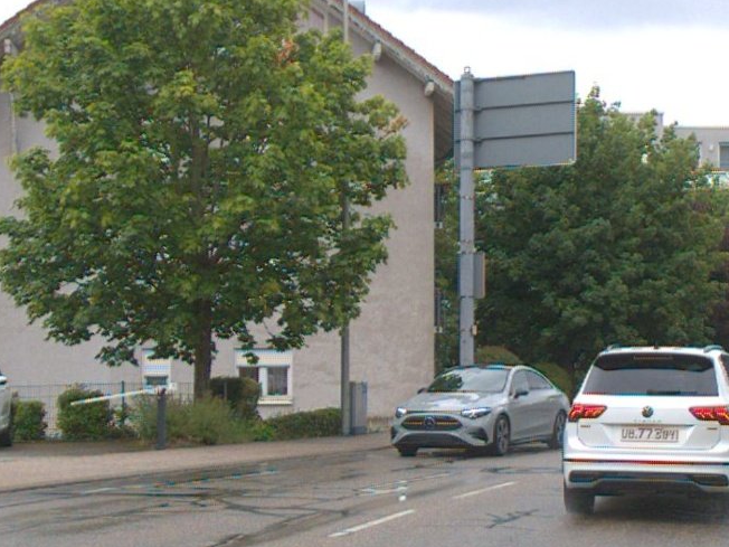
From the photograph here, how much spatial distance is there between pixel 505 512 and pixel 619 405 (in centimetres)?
175

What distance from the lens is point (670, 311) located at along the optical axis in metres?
50.6

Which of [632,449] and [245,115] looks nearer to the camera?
[632,449]

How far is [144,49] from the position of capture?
31362mm

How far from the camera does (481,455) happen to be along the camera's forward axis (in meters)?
28.3

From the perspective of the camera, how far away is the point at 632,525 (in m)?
16.8

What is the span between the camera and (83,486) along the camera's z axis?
22.6 m

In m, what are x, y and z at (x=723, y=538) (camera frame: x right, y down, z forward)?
(3.13, 2.20, 15.64)

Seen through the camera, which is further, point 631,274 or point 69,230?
point 631,274

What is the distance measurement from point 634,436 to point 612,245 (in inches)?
1352

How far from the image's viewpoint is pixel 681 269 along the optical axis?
50.9 m

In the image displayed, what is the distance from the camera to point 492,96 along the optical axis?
37.5m

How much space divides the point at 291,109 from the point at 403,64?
14684 millimetres

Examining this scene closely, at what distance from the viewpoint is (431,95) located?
45979 mm

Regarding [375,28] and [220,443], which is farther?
[375,28]

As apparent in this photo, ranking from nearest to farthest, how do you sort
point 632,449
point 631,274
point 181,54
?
point 632,449 < point 181,54 < point 631,274

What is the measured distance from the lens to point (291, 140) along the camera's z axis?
3175 centimetres

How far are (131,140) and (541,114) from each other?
366 inches

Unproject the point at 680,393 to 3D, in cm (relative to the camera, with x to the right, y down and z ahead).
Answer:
(298, 107, 1696)

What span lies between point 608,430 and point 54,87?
1754 cm

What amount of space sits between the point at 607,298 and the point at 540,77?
13.5 m

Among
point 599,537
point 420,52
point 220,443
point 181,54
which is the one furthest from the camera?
point 420,52

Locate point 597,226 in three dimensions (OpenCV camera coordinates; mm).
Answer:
(6411, -1222, 49734)
